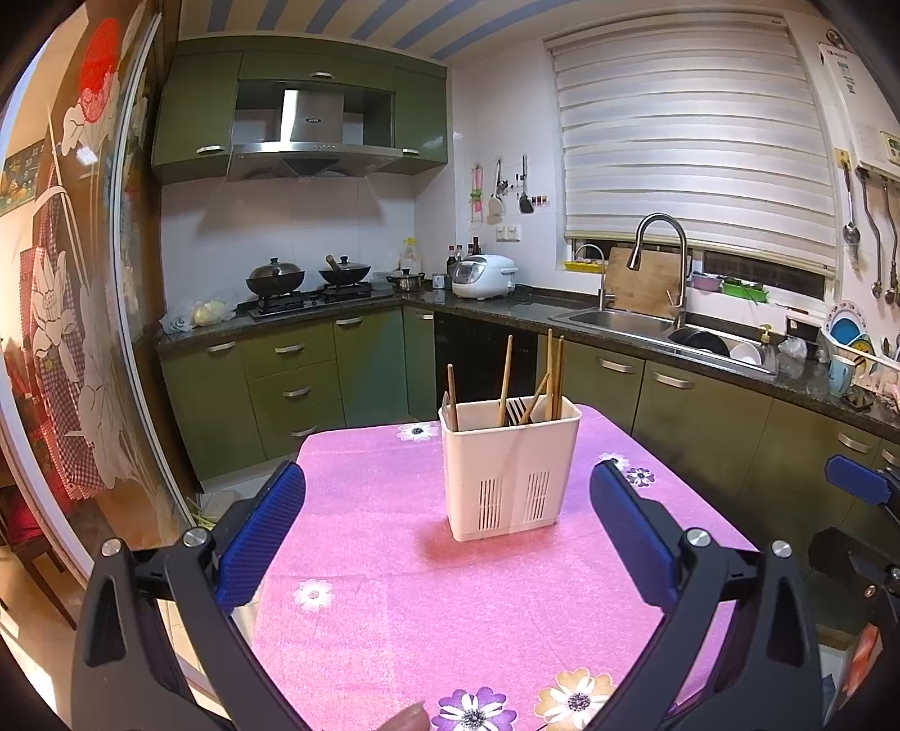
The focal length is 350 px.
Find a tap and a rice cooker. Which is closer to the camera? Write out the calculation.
Tap: pixel (654, 216), depth ~ 99.8 cm
Rice cooker: pixel (482, 275), depth ~ 156.3 cm
Compare the depths: 99.8 < 156.3
Closer to the camera: tap
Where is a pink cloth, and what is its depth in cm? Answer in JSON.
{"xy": [426, 615], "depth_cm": 27.6}
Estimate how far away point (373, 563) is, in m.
0.34
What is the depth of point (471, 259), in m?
1.62
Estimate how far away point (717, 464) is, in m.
0.72
